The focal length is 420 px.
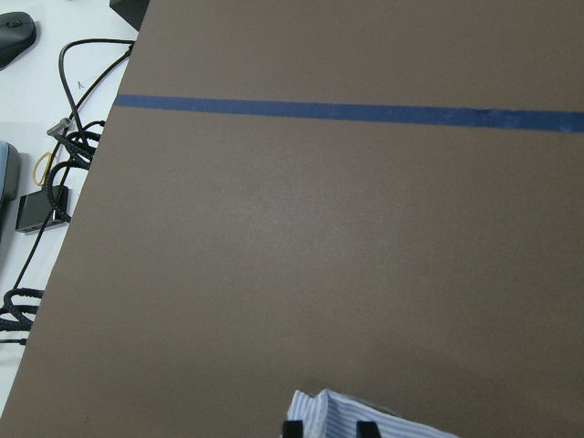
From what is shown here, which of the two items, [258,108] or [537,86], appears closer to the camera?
[537,86]

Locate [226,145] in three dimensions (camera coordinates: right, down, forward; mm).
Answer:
(-43, -47, 273)

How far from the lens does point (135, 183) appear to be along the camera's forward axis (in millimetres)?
299

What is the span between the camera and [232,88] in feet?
0.936

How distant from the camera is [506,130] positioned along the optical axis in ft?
0.662

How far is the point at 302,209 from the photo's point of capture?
237 millimetres

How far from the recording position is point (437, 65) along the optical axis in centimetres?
22.6

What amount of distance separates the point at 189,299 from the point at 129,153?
127mm

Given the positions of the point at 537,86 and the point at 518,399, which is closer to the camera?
the point at 518,399

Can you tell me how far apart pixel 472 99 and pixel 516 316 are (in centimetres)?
10.7

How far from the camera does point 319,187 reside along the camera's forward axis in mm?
236

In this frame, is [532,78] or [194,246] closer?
[532,78]

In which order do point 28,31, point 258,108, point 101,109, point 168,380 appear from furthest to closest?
point 28,31 → point 101,109 → point 258,108 → point 168,380

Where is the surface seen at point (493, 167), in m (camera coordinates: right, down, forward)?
(0.095, -0.024, 0.200)

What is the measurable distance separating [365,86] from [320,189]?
65mm

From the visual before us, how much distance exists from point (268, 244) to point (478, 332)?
0.115m

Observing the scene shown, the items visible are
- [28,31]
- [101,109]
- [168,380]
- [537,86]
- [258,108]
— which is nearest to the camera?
[537,86]

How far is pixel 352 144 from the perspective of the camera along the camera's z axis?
235mm

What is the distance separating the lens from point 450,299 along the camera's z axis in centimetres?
19.1

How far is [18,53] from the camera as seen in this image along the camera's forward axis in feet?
2.060

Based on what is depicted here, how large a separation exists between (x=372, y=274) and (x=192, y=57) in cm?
21.2

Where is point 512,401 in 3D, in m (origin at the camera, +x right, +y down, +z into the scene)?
(0.089, 0.075, 0.171)

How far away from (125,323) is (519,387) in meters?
0.220
